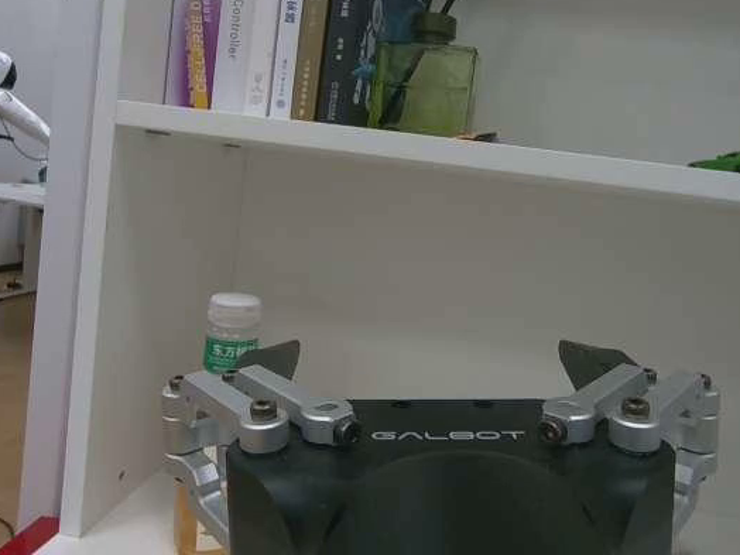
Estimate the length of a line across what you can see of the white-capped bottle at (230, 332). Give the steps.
Physical span ≈ 3.9 cm
Edges: (207, 331), (258, 335)
Span in the image = √((258 - 207)² + (335 - 331)²) = 51 px
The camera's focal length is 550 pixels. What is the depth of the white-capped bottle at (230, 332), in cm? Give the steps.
Depth = focal length · physical span / span in the image = 550 · 3.9 / 51 = 42.1 cm
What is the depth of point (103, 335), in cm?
43.2
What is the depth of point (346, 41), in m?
0.436
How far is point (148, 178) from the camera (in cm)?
46.5
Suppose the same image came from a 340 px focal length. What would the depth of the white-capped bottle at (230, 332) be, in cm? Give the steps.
Depth = focal length · physical span / span in the image = 340 · 3.9 / 51 = 26.0 cm
